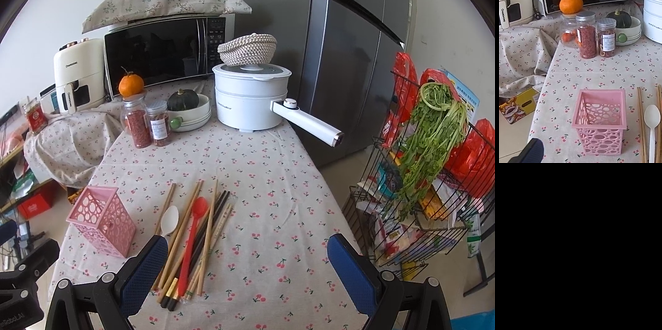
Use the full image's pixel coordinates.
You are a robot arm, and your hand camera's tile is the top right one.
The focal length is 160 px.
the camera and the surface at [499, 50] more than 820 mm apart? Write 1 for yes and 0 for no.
0
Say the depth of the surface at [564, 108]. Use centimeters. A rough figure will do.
About 37 cm
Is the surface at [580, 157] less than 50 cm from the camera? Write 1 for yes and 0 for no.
1
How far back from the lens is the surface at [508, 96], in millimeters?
About 702 mm
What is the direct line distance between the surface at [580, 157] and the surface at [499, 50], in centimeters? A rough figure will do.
About 55 cm
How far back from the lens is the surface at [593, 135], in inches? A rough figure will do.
About 9 in
